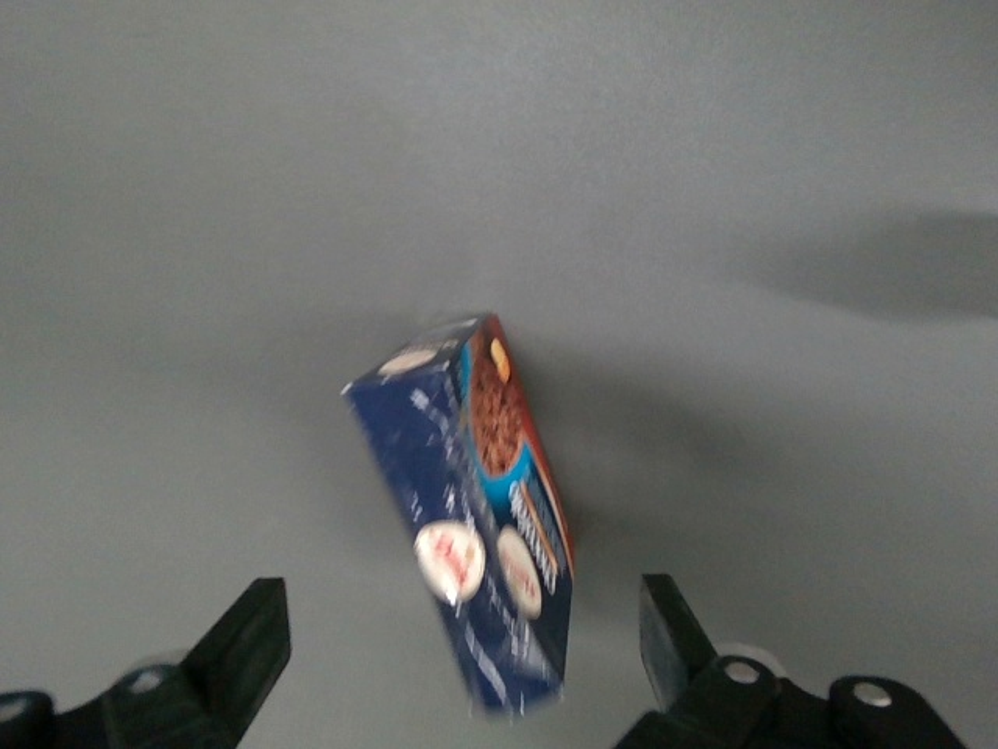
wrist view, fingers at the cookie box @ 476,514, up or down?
up
